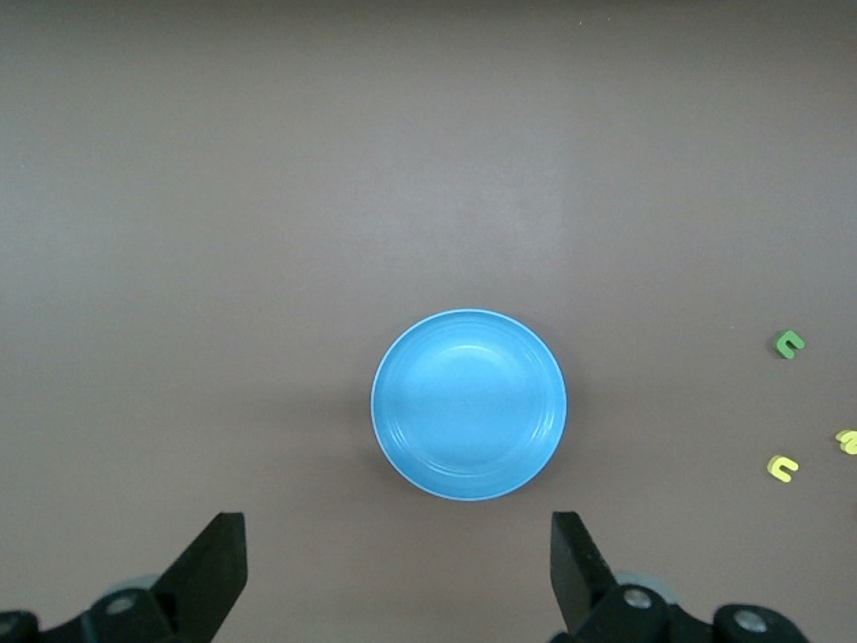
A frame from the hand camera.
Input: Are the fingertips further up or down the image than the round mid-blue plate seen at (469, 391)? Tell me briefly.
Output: In the image, the fingertips appear further down.
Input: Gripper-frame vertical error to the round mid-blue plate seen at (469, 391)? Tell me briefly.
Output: Go 3.7 cm down.
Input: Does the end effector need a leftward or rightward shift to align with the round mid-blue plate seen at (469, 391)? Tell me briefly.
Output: From what I can see, right.
